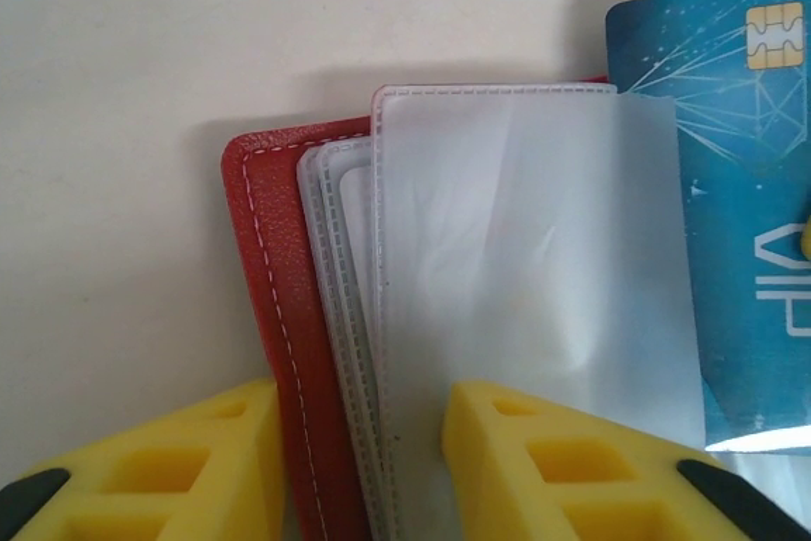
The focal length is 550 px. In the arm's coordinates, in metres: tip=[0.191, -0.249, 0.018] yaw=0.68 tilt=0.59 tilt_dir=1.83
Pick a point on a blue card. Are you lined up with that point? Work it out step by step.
Blue card: at (734, 218)
Where the gripper would land: (371, 408)
Gap right in the image ≈ 0.061 m
Gap up in the image ≈ 0.031 m
Image right, in the arm's axes = (cos(yaw), sin(yaw)) = (cos(0.68), sin(0.68)) = (0.778, 0.629)
Image up, in the arm's axes = (-sin(yaw), cos(yaw)) = (-0.629, 0.778)
Move = gap right × image right + gap up × image up = 0.061 × (0.778, 0.629) + 0.031 × (-0.629, 0.778) = (0.028, 0.062) m
New position = tip + move = (0.191, -0.249) + (0.028, 0.062) = (0.219, -0.187) m
Distance to move = √(0.028² + 0.062²) = 0.068 m
Lined up (within 0.02 m)? 0.068 ≥ 0.02, so no
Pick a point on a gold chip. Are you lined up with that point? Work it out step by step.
Gold chip: at (773, 35)
Where the gripper would land: (371, 408)
Gap right in the image ≈ 0.067 m
Gap up in the image ≈ 0.062 m
Image right, in the arm's axes = (cos(yaw), sin(yaw)) = (cos(0.68), sin(0.68)) = (0.778, 0.629)
Image up, in the arm's axes = (-sin(yaw), cos(yaw)) = (-0.629, 0.778)
Move = gap right × image right + gap up × image up = 0.067 × (0.778, 0.629) + 0.062 × (-0.629, 0.778) = (0.013, 0.090) m
New position = tip + move = (0.191, -0.249) + (0.013, 0.090) = (0.204, -0.159) m
Distance to move = √(0.013² + 0.090²) = 0.091 m
Lined up (within 0.02 m)? 0.091 ≥ 0.02, so no
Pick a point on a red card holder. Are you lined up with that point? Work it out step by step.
Red card holder: at (270, 288)
Where the gripper would land: (371, 408)
Gap right in the image ≈ -0.016 m
Gap up in the image ≈ 0.021 m
Image right, in the arm's axes = (cos(yaw), sin(yaw)) = (cos(0.68), sin(0.68)) = (0.778, 0.629)
Image up, in the arm's axes = (-sin(yaw), cos(yaw)) = (-0.629, 0.778)
Move = gap right × image right + gap up × image up = -0.016 × (0.778, 0.629) + 0.021 × (-0.629, 0.778) = (-0.026, 0.006) m
New position = tip + move = (0.191, -0.249) + (-0.026, 0.006) = (0.165, -0.243) m
Distance to move = √((-0.026)² + 0.006²) = 0.027 m
Lined up (within 0.02 m)? 0.027 ≥ 0.02, so no
